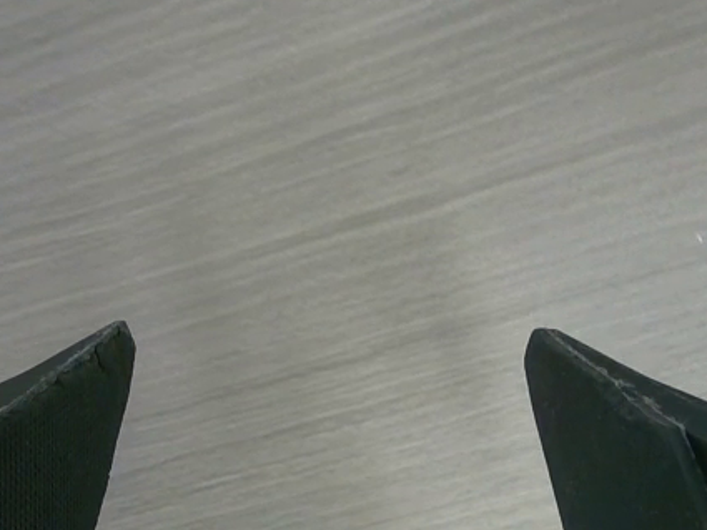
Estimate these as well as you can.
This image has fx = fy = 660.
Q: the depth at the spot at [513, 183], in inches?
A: 12.8
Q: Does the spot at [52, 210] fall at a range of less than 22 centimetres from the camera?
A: No.
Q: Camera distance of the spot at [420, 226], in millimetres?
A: 331
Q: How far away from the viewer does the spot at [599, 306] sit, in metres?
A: 0.316
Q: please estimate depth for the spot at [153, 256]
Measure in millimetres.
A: 352
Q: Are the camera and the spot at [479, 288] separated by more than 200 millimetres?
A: Yes.
